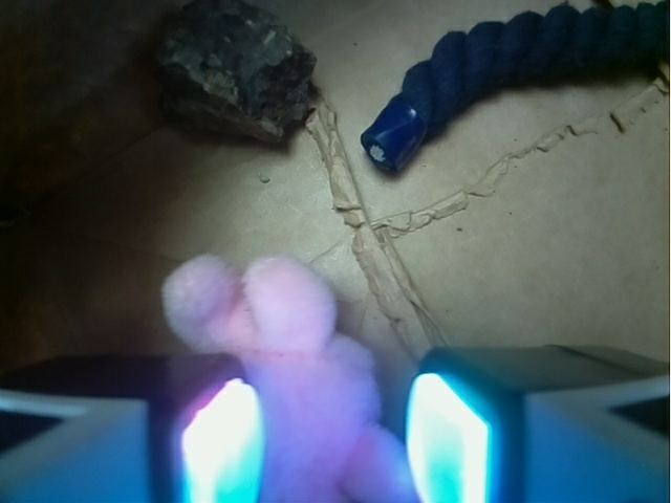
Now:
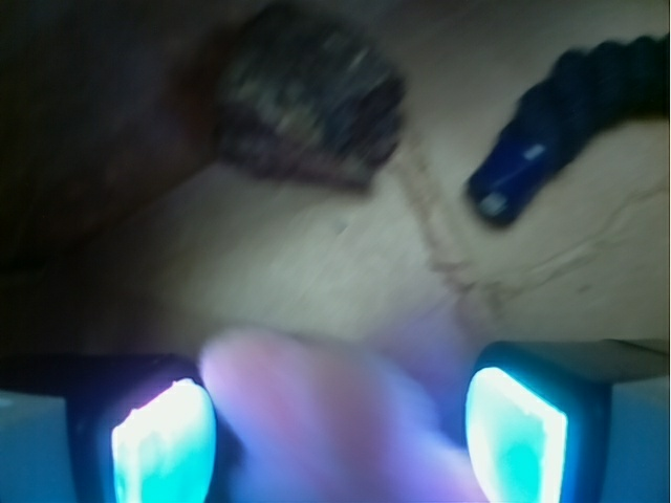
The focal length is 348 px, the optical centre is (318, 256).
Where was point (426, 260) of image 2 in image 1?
[331, 204]
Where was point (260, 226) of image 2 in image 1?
[200, 179]
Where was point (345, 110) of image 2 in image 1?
[257, 80]
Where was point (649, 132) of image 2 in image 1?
[527, 102]
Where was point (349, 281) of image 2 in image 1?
[270, 223]
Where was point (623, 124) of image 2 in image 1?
[502, 96]
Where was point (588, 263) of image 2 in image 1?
[464, 209]
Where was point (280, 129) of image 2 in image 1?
[203, 93]
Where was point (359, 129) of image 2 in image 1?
[270, 96]
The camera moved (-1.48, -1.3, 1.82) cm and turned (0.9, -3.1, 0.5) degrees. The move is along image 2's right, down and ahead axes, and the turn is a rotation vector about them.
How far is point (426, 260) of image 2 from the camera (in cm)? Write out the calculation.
In image 1: (331, 204)
Lens distortion: small
Without the rotation = (331, 204) rotated by (-0.9, 3.1, -0.5) degrees = (349, 209)
Shift in x = 349 − 426 = -77 px
Pixels from centre = 349 − 318 = 31 px
Depth = (focal length × move right − pixels from centre × move ahead) ÷ shift = (348 × (-1.48) − 31 × 1.82) ÷ (-77) = (-515.04 − 56.42) ÷ (-77) = -571.46 ÷ (-77) = 7.4 cm
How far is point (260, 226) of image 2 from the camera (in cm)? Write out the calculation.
In image 1: (200, 179)
Lens distortion: small
Without the rotation = (200, 179) rotated by (-0.9, 3.1, -0.5) degrees = (220, 187)
Shift in x = 220 − 260 = -40 px
Pixels from centre = 220 − 318 = -98 px
Depth = (focal length × move right − pixels from centre × move ahead) ÷ shift = (348 × (-1.48) − (-98) × 1.82) ÷ (-40) = (-515.04 − (-178.36)) ÷ (-40) = -336.68 ÷ (-40) = 8.4 cm
